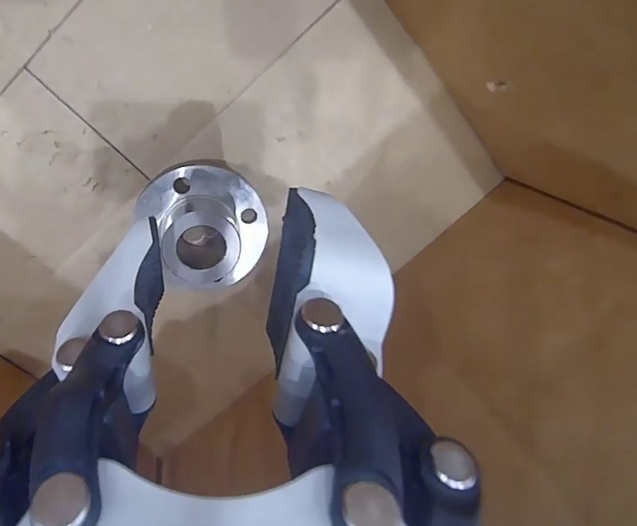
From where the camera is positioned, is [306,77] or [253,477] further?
[253,477]

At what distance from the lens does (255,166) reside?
16.0 centimetres

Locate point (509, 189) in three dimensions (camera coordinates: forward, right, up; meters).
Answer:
(0.192, 0.081, 0.032)

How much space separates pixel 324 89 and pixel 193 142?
0.176ft

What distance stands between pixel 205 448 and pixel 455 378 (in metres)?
0.127

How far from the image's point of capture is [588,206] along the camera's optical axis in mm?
156

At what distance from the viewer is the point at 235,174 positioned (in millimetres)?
152

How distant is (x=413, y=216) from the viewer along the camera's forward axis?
19.2 cm

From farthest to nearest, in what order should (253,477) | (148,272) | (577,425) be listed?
(253,477) → (577,425) → (148,272)

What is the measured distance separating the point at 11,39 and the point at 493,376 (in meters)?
0.196

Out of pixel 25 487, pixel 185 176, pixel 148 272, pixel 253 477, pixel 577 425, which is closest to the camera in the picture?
pixel 25 487

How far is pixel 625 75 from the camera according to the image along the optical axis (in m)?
0.096

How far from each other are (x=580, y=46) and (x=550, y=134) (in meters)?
0.042

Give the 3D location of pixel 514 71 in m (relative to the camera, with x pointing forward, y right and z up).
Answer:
(0.126, 0.057, 0.055)

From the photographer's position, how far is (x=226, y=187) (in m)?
0.153

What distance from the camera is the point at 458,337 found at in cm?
16.5

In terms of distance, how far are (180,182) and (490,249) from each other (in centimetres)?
12.7

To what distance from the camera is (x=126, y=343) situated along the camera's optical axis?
7.9 cm

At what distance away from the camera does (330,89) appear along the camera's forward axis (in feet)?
0.510

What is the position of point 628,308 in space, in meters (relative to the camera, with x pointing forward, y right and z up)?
(0.136, 0.090, -0.013)

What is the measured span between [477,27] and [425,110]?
0.050 metres

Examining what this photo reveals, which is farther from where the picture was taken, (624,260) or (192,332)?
(192,332)

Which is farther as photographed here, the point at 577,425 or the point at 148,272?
the point at 577,425
